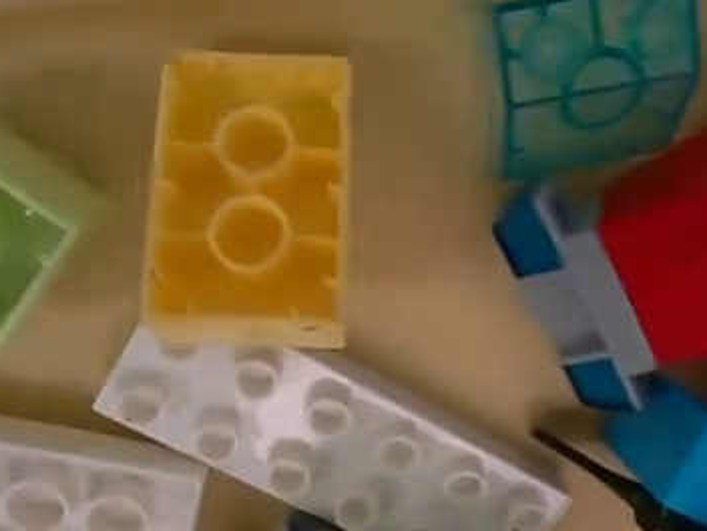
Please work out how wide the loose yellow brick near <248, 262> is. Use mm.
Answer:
31 millimeters
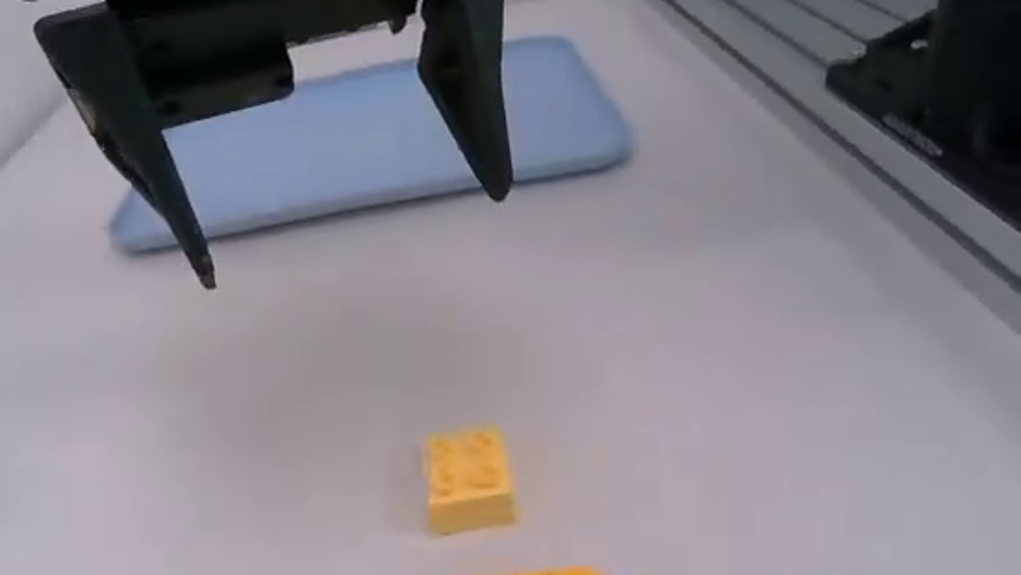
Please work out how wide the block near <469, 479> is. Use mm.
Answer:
34 millimeters
